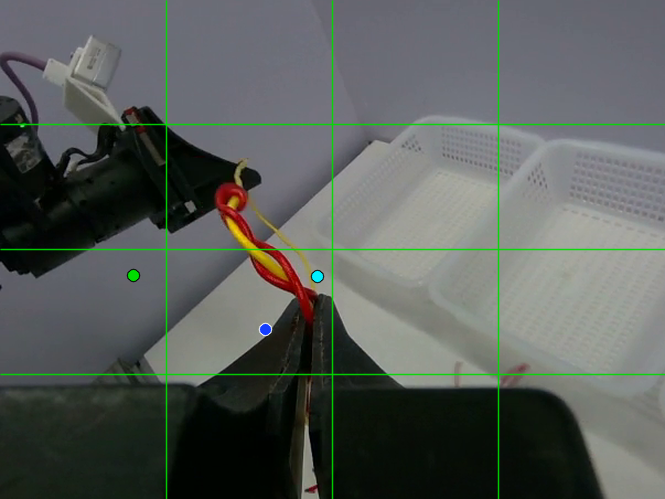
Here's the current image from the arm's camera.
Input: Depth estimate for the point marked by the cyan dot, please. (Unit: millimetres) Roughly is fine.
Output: 810
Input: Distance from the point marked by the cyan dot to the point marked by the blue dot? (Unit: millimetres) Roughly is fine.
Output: 134
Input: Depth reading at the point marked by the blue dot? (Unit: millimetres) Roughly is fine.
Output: 770
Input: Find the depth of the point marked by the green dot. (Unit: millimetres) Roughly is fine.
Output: 812
